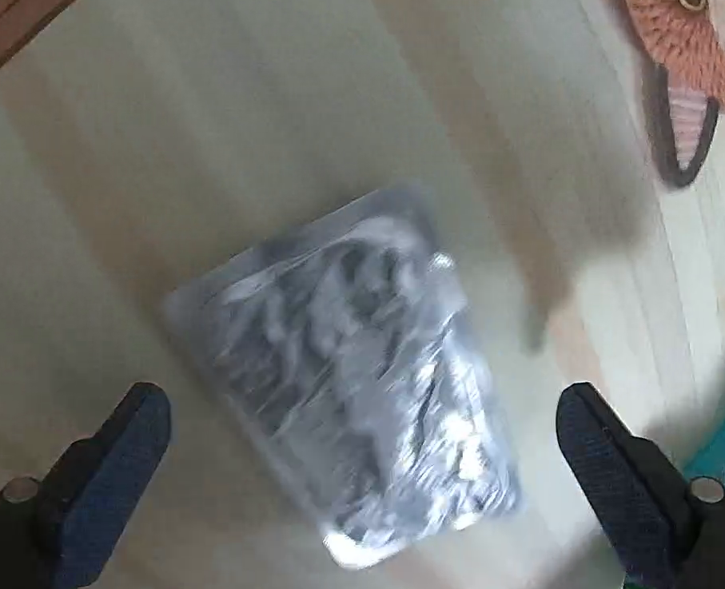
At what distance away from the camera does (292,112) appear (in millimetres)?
103

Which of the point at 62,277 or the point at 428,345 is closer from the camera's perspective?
the point at 62,277

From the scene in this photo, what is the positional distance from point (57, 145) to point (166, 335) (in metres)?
0.05

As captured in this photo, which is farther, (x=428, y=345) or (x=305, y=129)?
(x=428, y=345)

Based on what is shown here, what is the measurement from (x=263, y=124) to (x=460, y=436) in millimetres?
101

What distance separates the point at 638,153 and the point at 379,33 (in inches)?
3.36

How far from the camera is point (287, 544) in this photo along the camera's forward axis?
0.476 feet

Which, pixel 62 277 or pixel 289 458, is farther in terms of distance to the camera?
pixel 289 458

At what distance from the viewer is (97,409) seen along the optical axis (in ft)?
0.39

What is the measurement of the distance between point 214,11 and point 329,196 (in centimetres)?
5.1

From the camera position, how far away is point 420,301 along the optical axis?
124 millimetres

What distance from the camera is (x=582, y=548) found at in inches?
7.09

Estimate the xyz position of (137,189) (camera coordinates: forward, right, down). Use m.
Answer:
(0.102, -0.052, -0.023)

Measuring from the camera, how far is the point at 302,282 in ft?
0.38

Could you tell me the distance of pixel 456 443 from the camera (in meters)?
0.14

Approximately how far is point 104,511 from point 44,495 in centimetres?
1.4

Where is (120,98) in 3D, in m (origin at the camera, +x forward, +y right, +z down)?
(0.095, -0.055, -0.043)

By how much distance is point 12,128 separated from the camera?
0.09m

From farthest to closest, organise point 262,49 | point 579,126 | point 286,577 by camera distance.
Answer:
point 286,577 → point 579,126 → point 262,49

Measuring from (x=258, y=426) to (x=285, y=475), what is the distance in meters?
0.02

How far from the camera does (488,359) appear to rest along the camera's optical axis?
13.7 centimetres

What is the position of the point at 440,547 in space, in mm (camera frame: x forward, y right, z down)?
(158, 27, 91)

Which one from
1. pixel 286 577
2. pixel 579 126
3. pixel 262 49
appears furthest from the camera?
pixel 286 577
